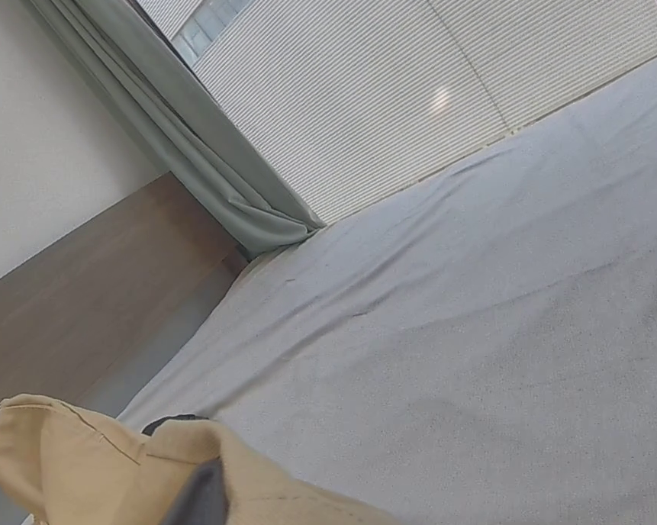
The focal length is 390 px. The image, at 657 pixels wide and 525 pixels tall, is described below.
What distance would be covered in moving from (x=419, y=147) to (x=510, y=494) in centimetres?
106.7

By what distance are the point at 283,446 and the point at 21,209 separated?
39.89 inches

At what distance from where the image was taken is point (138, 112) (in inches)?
46.66

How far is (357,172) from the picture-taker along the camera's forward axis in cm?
129.5

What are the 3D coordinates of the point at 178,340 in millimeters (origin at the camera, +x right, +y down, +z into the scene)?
(-455, 245, 1142)

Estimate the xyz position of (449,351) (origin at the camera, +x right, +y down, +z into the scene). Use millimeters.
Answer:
(148, 106, 478)

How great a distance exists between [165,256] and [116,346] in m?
0.348

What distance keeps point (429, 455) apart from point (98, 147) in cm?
134.0

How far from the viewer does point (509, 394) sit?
0.367 metres

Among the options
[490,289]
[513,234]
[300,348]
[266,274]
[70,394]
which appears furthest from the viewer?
[266,274]

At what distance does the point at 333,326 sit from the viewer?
2.278ft

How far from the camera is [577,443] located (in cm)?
28.2

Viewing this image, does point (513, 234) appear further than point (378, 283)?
No

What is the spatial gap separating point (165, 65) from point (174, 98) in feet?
0.379

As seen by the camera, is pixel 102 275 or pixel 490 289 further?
pixel 102 275

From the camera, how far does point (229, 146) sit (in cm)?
123.5

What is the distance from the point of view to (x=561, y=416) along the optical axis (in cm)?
31.4

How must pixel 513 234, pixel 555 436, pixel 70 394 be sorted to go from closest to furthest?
pixel 555 436 < pixel 513 234 < pixel 70 394

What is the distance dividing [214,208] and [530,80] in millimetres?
1042

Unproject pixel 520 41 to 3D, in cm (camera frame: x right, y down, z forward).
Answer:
(53.9, -57.6, 96.2)

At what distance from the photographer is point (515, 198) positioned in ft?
2.298

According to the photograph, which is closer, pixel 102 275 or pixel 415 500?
pixel 415 500

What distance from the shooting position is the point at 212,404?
67.2cm
